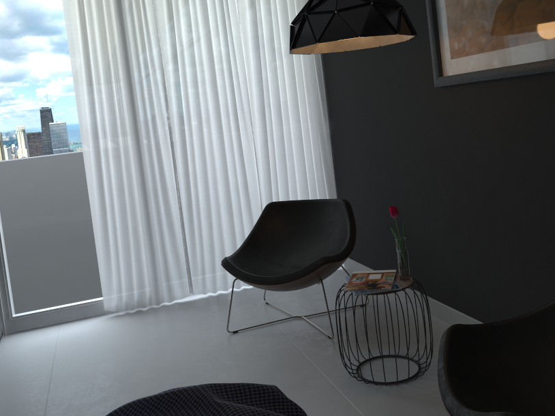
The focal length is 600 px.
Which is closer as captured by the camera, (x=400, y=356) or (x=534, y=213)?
(x=534, y=213)

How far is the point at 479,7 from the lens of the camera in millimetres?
2692

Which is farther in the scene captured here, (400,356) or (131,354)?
(131,354)

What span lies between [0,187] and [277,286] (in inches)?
83.1

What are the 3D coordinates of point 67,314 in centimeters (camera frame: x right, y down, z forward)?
(-147, 74, 436)

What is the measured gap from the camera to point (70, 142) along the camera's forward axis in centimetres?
428

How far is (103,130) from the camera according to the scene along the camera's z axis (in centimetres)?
420

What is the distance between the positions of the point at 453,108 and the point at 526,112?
543mm

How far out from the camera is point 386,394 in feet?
9.03

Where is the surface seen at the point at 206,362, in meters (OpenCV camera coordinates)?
(-0.38, 0.83, 3.36)

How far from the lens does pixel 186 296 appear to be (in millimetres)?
4531

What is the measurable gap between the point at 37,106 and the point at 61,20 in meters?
0.62

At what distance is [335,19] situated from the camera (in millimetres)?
2471

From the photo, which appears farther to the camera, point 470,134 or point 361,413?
point 470,134

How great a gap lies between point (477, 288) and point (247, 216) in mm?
1950

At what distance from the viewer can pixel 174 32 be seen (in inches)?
166

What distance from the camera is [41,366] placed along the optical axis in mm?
3606

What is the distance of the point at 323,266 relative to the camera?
3.39 metres

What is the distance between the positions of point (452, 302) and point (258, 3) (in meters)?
2.56

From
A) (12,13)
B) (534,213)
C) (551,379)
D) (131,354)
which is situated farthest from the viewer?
(12,13)

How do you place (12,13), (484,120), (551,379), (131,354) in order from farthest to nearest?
(12,13)
(131,354)
(484,120)
(551,379)

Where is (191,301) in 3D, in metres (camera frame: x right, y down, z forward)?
(-0.62, 0.68, 4.49)

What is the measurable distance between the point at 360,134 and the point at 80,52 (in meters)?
2.03
